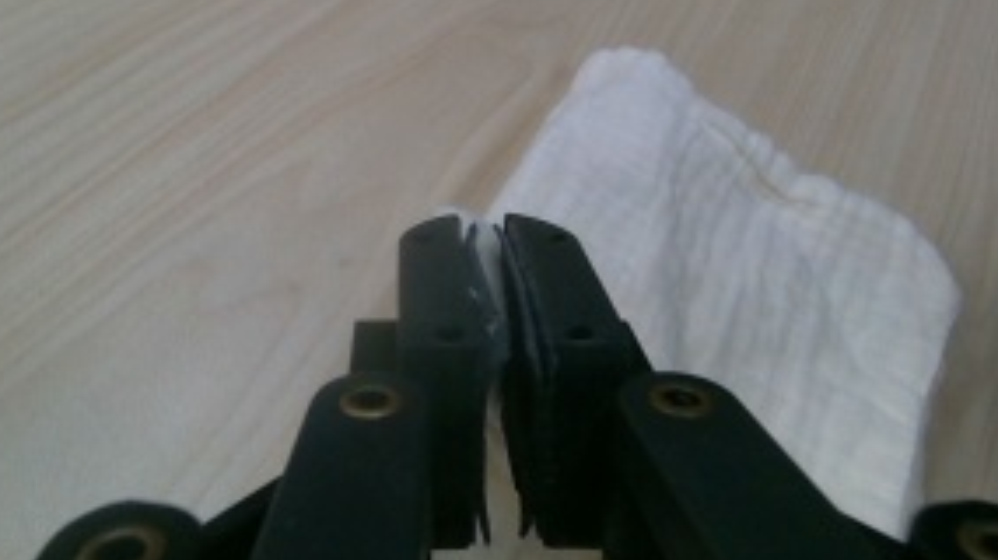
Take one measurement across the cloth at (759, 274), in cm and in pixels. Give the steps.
Physical size ≈ 12.6 cm
Edge pixels: (551, 113), (927, 405)
Size in the image = sqrt((927 - 551)^2 + (405 - 113)^2) = 476 px
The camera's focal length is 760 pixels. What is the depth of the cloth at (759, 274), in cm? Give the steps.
Depth = focal length * physical size / size in the image = 760 * 12.6 / 476 = 20.1 cm
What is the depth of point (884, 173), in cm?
27.0
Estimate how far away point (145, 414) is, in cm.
16.0
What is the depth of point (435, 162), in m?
0.217
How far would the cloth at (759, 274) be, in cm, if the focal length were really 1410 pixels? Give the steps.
Depth = focal length * physical size / size in the image = 1410 * 12.6 / 476 = 37.3 cm
